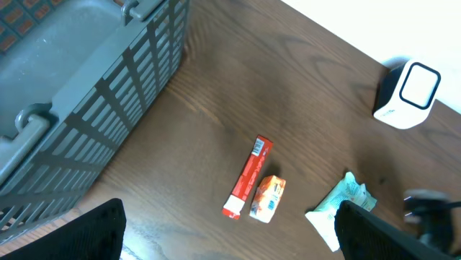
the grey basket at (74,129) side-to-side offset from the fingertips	14.1 cm left.
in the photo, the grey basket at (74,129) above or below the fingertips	Above.
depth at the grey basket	20.9 cm.
